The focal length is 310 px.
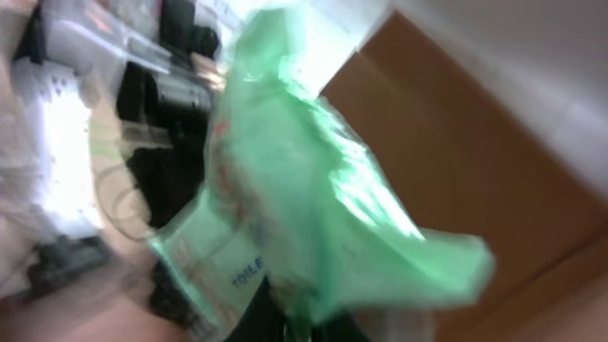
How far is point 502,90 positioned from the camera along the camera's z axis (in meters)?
0.722

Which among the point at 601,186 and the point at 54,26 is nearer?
the point at 54,26

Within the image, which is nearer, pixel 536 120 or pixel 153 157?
pixel 153 157

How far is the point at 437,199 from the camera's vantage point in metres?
0.762

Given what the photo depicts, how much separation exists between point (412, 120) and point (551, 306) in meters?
0.517

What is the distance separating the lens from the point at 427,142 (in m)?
0.771

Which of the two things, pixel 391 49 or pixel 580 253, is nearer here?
pixel 580 253

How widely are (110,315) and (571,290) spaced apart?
912 mm

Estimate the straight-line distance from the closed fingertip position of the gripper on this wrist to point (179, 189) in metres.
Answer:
0.217

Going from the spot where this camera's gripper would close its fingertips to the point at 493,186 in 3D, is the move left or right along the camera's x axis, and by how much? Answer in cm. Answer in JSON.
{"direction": "right", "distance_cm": 44.7}

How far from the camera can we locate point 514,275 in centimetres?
70.3

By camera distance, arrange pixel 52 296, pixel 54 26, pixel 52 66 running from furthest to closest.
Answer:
pixel 52 296 → pixel 52 66 → pixel 54 26

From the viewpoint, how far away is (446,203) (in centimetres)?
75.5

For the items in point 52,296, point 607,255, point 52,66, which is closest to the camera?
point 52,66

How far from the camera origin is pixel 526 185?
0.682m

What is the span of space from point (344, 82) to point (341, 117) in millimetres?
97

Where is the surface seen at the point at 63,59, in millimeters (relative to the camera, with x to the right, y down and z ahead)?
(-296, -138, 380)

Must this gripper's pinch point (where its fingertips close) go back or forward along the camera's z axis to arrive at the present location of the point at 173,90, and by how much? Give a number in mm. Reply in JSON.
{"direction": "forward", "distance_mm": 184}

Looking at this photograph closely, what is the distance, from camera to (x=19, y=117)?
38.4cm

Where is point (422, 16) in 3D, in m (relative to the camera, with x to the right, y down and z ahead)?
(0.321, -0.406, 0.810)

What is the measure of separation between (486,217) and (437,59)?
0.402 metres

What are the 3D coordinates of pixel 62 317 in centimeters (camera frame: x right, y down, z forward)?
(-36.3, 22.5, 46.4)

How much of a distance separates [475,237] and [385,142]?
1.027 ft

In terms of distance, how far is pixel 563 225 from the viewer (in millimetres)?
655

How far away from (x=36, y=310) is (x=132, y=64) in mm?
419

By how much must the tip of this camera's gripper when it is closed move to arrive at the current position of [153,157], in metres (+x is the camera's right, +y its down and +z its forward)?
(-0.134, -0.046, 0.184)

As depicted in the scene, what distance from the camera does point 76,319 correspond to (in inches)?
18.75
